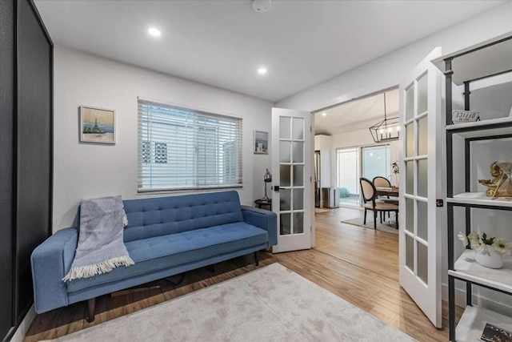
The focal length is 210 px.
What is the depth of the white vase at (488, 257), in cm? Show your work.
Edge pixels: (474, 257), (502, 257)
True span ≈ 18.4 cm
Span in pixels = 502 − 474 = 28 px
Distance from the camera = focal length × true span ÷ span in pixels = 210 × 18.4 ÷ 28 = 138.0 cm
